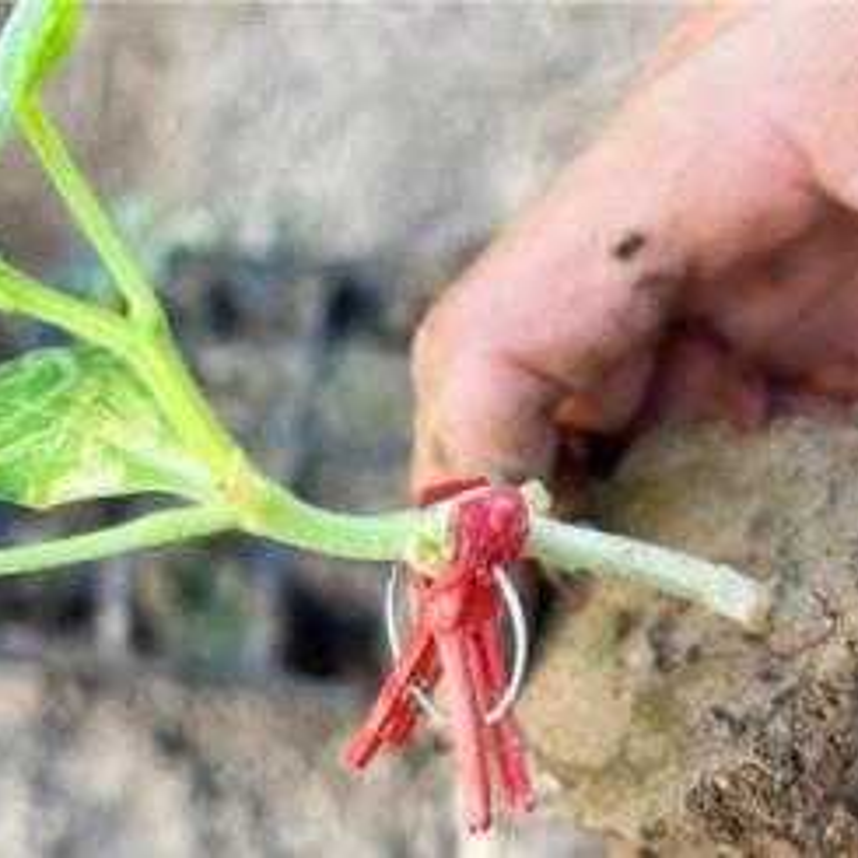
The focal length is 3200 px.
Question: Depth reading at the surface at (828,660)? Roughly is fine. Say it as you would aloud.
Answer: Two hundred seventy millimetres.

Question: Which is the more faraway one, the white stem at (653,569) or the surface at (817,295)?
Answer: The surface at (817,295).

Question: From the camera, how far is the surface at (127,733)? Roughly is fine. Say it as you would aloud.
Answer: Three hundred eighty-three millimetres.

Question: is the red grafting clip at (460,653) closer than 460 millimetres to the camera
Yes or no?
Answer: Yes.

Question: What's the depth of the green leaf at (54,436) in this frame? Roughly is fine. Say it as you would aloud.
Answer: Two hundred sixty-one millimetres.

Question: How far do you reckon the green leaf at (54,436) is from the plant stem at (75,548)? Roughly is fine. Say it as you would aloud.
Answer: Seventeen millimetres.

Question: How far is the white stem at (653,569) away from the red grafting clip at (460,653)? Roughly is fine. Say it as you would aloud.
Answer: Twenty millimetres.

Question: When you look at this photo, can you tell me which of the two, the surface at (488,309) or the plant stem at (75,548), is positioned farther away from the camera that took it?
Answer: The surface at (488,309).

